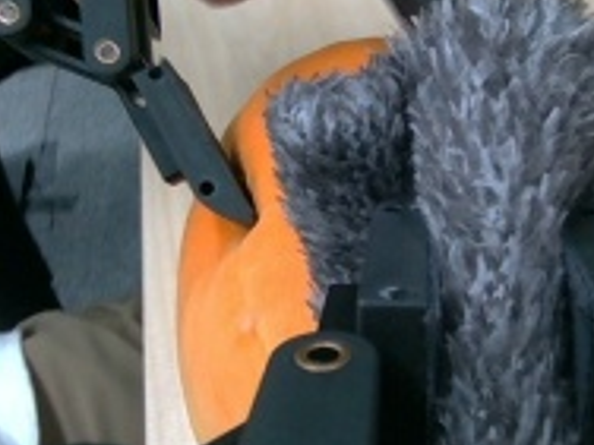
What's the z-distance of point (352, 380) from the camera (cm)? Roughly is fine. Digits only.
6
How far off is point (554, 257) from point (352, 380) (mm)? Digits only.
29
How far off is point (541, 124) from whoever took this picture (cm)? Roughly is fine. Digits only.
8
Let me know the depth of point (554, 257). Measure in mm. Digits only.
75
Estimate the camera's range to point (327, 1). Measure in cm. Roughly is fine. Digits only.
38
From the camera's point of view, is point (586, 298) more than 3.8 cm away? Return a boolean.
true
